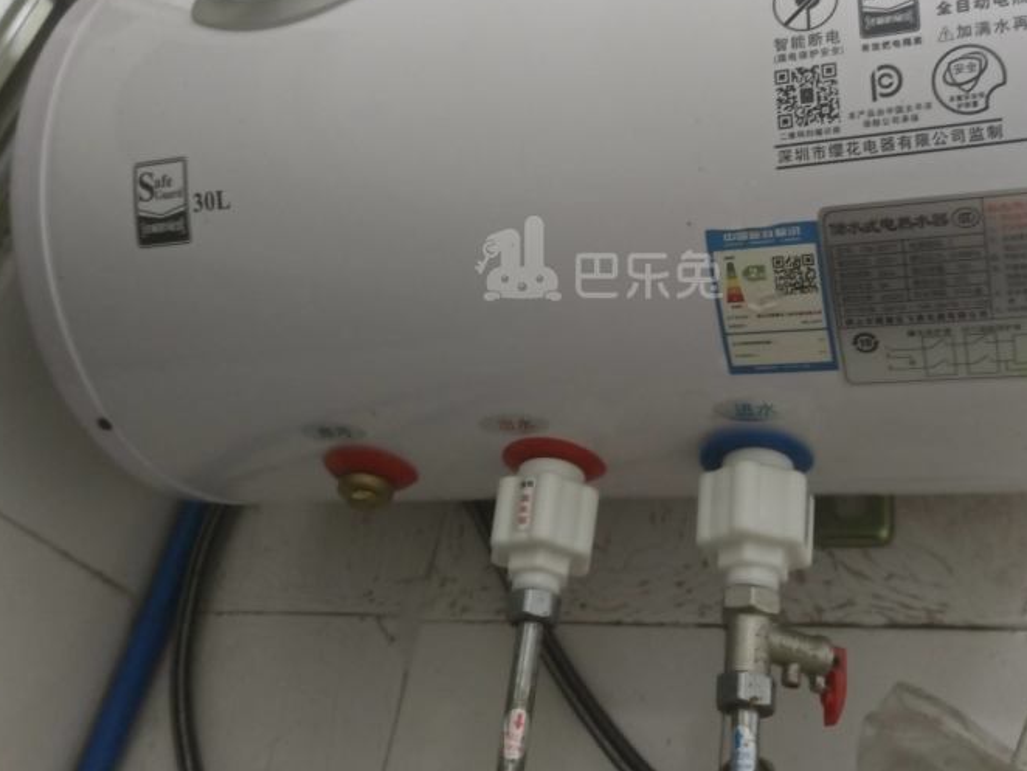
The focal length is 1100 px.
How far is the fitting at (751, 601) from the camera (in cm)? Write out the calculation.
Edges: (723, 596), (780, 604)
Physical size: about 2.5 cm
Size in pixels = sqrt((780 - 723)^2 + (604 - 596)^2) = 58 px
Depth = focal length * physical size / size in pixels = 1100 * 2.5 / 58 = 47.4 cm
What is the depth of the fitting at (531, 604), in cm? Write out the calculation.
Edges: (510, 605), (559, 605)
Physical size: about 2.3 cm
Size in pixels = 559 - 510 = 49 px
Depth = focal length * physical size / size in pixels = 1100 * 2.3 / 49 = 51.6 cm
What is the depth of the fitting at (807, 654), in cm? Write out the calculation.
Edges: (768, 641), (838, 663)
Physical size: about 3.1 cm
Size in pixels = sqrt((838 - 768)^2 + (663 - 641)^2) = 73 px
Depth = focal length * physical size / size in pixels = 1100 * 3.1 / 73 = 46.7 cm
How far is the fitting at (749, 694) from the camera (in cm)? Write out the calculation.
Edges: (716, 694), (774, 694)
Physical size: about 2.4 cm
Size in pixels = 774 - 716 = 58 px
Depth = focal length * physical size / size in pixels = 1100 * 2.4 / 58 = 45.5 cm
